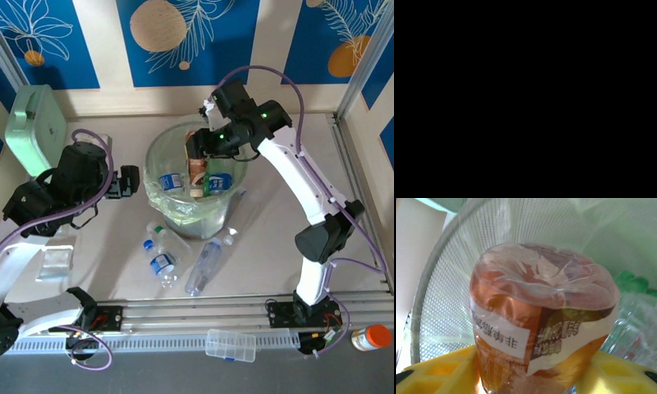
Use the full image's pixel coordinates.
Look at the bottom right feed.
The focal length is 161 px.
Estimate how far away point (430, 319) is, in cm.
16.9
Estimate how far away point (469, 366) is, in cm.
7.3
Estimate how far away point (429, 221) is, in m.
0.59
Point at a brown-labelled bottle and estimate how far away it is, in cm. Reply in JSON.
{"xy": [543, 320], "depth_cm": 5.5}
